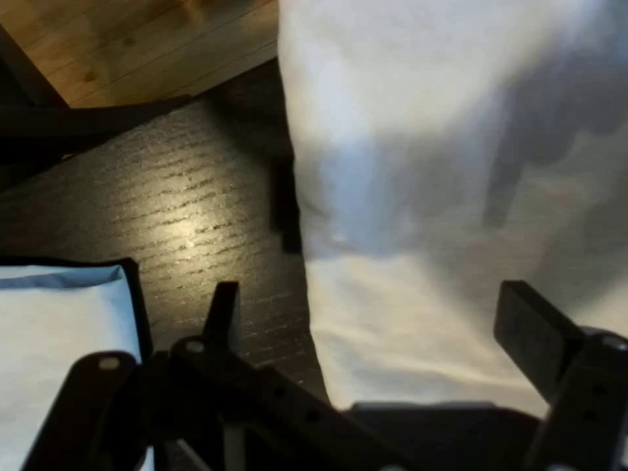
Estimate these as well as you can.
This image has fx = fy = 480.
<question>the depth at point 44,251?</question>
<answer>0.207 metres</answer>
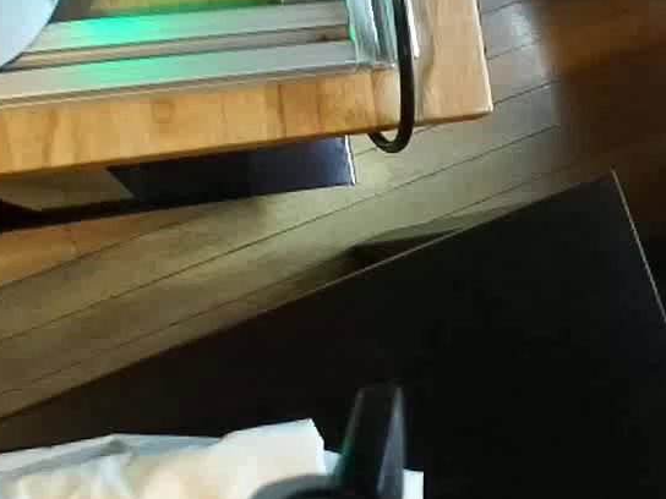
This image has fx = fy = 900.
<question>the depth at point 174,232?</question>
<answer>1.344 metres</answer>
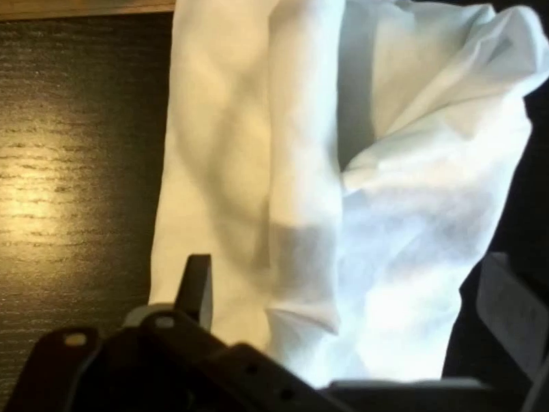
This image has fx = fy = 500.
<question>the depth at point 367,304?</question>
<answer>0.225 metres</answer>
